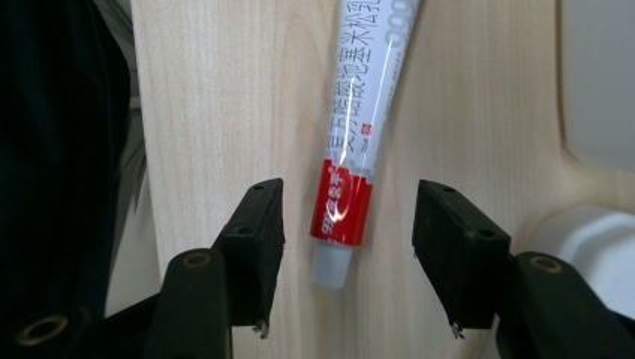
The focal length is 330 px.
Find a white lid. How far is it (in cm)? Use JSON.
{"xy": [331, 253], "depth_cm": 12.0}
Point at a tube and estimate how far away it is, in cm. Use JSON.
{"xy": [376, 20], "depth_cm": 12.3}
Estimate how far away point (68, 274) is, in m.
0.208
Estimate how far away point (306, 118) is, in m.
0.136
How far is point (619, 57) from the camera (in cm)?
11.1
